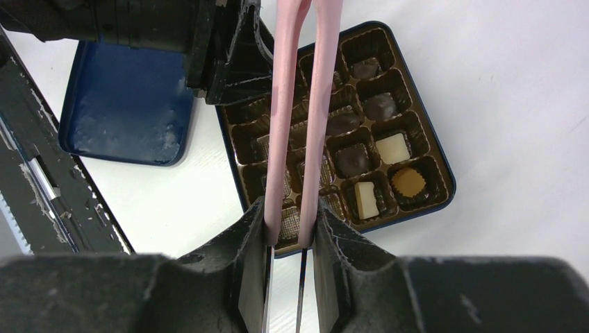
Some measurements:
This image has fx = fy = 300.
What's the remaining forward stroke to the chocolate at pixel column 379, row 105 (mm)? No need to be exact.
158 millimeters

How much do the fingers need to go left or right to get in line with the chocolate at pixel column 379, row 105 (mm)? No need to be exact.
89 millimeters to the right

